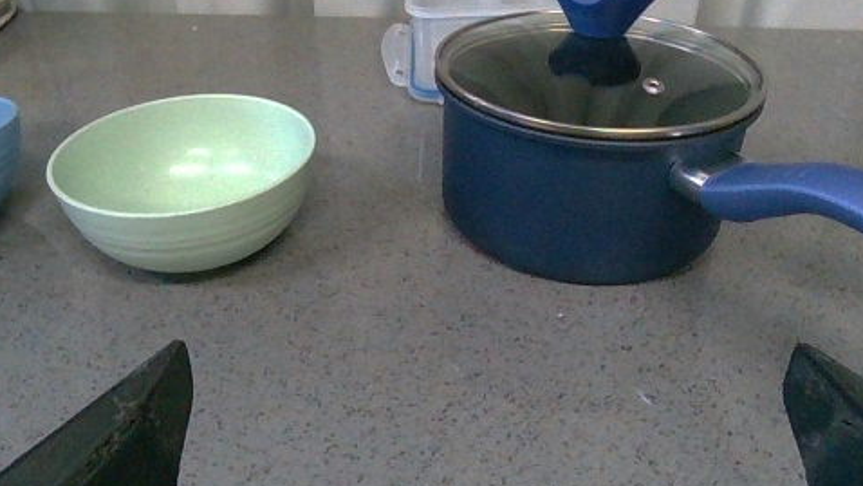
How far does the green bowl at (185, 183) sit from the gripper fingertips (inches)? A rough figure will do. The green bowl at (185, 183) is 14 in away.
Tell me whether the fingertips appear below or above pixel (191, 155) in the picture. In the picture, the fingertips are below pixel (191, 155).
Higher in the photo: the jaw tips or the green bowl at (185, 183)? In the photo, the green bowl at (185, 183) appears higher than the jaw tips.
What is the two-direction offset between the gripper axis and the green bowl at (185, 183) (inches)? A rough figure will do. It's 6 in to the left and 5 in down in the gripper's frame.
